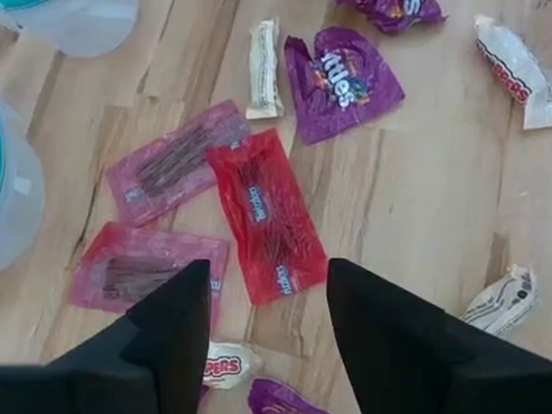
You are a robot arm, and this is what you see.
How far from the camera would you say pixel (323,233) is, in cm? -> 29
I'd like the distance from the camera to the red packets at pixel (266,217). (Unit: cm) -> 30
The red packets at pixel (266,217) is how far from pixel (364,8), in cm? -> 16
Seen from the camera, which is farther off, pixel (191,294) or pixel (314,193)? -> pixel (314,193)
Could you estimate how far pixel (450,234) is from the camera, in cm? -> 28
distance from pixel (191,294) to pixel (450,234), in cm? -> 24
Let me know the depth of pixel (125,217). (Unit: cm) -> 31
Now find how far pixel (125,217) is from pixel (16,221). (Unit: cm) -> 8
